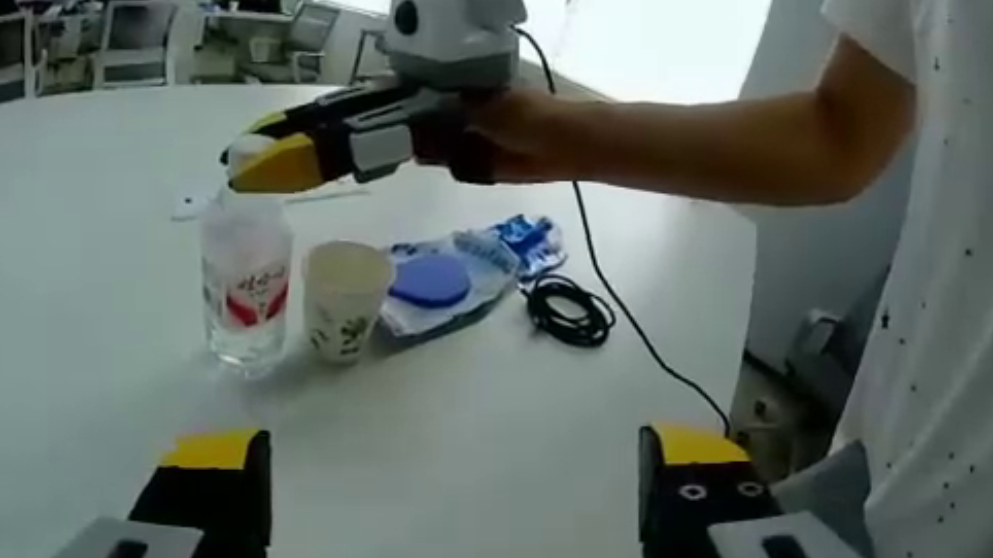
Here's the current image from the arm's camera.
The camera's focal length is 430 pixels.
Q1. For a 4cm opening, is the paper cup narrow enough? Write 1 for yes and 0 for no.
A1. 0

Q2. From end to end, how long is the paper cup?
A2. 9.0cm.

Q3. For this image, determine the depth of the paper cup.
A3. It's 32.0cm away.

